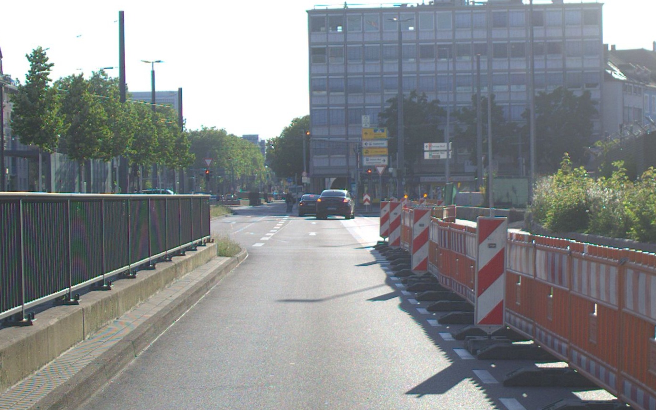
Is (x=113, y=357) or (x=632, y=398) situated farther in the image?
(x=113, y=357)

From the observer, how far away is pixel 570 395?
1217cm

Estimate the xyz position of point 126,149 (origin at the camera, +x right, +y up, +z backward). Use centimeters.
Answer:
(-862, 236, -6924)

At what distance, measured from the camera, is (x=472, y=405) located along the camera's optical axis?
11.6 m

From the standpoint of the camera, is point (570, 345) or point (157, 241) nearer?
point (570, 345)

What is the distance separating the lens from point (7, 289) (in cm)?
1146

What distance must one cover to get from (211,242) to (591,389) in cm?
1998

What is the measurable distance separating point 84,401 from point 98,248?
5.12 metres

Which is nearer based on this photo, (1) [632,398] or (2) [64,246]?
(1) [632,398]

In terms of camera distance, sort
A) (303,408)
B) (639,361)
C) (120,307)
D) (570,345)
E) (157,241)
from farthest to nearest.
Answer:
(157,241), (120,307), (570,345), (303,408), (639,361)

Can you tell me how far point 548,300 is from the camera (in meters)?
15.0

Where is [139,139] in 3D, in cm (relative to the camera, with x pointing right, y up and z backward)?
(-795, 275, -6865)

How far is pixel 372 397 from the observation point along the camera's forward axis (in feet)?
39.2

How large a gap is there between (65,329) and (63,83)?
3737 cm

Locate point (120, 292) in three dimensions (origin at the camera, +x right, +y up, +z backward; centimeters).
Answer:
(-216, -90, -1689)

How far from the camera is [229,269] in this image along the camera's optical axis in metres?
28.3

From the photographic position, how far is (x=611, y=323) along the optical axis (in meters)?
11.4

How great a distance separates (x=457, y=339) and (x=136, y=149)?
5318 centimetres

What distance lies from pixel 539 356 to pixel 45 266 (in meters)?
4.63

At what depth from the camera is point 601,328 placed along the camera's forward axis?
11840mm

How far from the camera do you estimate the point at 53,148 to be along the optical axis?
197 feet

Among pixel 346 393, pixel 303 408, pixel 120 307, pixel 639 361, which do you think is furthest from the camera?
pixel 120 307

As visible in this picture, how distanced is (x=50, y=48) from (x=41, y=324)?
3794 cm
